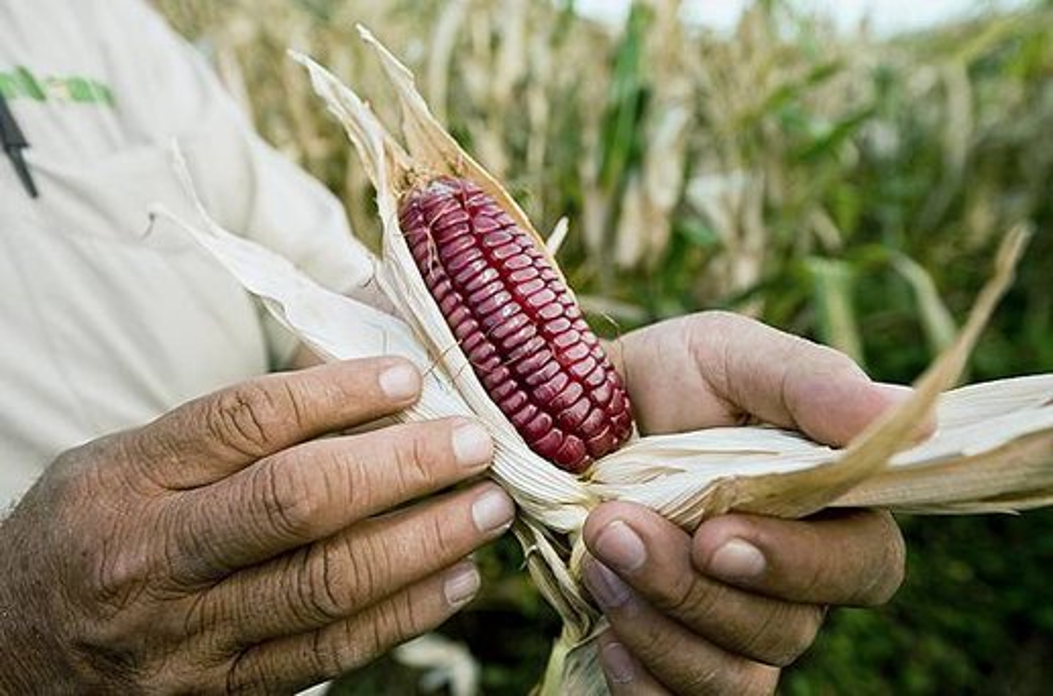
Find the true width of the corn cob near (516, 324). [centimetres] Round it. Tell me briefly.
For the corn cob near (516, 324), the width is 4 cm.
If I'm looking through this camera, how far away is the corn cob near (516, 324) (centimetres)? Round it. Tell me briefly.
The corn cob near (516, 324) sits 52 cm from the camera.
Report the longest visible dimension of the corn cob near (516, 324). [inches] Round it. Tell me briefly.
Measured along its longest side, the corn cob near (516, 324) is about 4 in.
